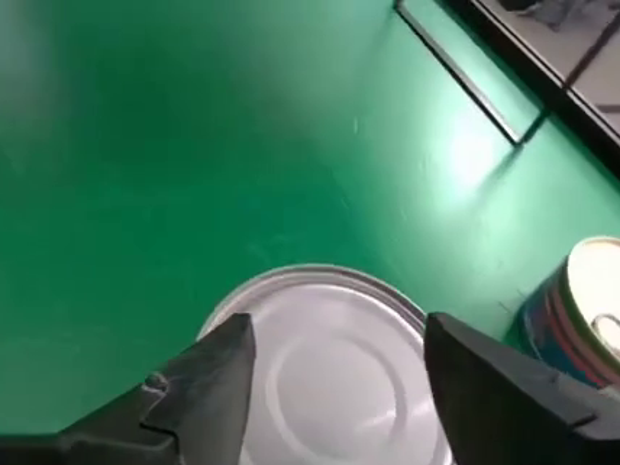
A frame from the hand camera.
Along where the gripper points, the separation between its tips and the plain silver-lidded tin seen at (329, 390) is 2 cm.
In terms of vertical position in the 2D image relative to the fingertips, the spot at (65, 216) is further up.
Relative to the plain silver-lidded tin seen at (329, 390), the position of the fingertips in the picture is higher.
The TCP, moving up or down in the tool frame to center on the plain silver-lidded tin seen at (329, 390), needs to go 3 cm down.
